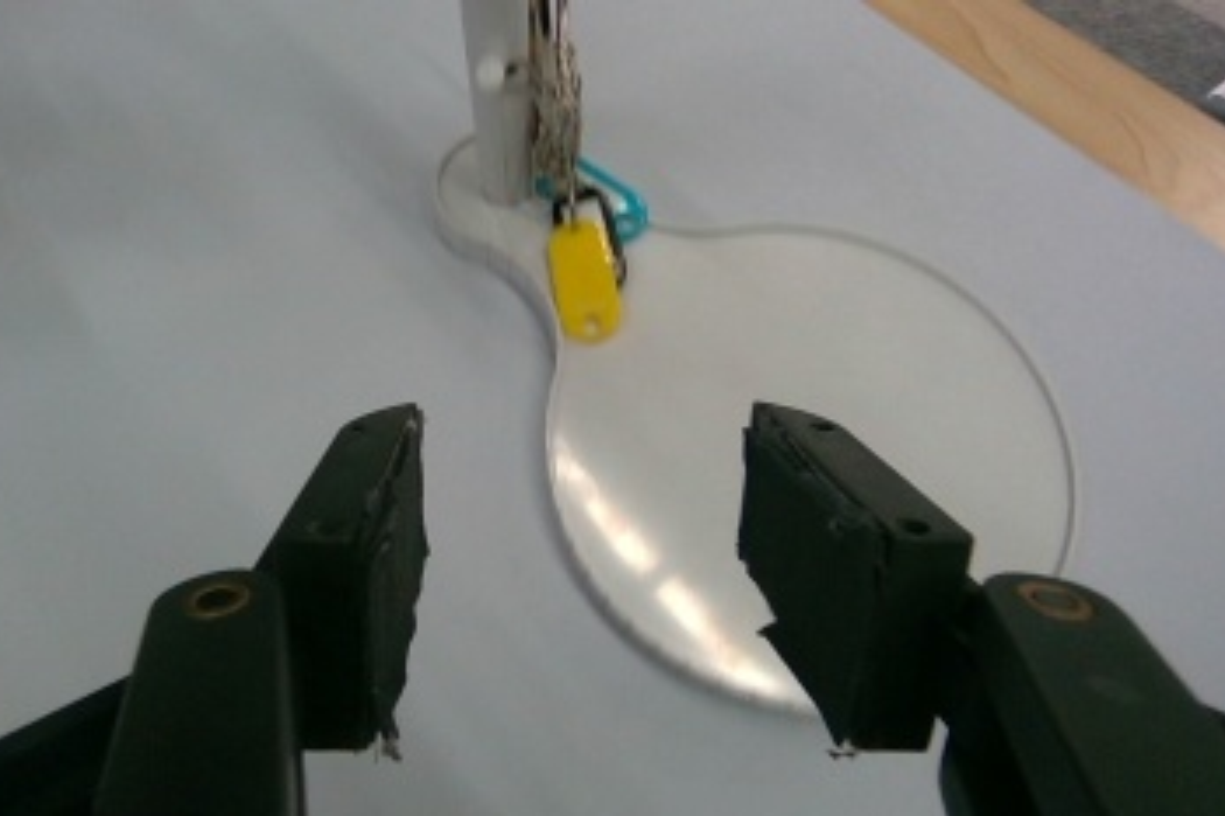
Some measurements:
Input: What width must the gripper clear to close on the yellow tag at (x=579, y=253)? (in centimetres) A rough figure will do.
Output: Roughly 2 centimetres.
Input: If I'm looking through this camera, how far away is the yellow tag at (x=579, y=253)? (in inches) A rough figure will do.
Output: Roughly 11 inches.
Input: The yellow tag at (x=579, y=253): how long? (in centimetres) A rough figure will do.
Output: Roughly 5 centimetres.
